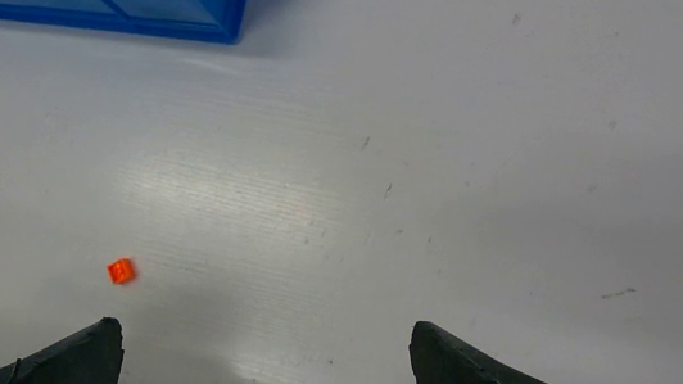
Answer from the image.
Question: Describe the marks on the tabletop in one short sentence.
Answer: The surface has scattered small dark scuffs and scratches.

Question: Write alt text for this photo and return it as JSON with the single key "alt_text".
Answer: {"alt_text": "A scuffed pale surface seen between two dark gripper fingers, with a small bright item on the left and part of a larger object at the top edge."}

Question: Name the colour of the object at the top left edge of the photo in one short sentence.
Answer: It is blue.

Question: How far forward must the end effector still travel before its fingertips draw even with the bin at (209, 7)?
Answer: 10.3 inches

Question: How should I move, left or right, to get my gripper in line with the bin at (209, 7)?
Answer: left

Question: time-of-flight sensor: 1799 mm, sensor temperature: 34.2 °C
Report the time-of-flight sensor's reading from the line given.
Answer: 1799 mm

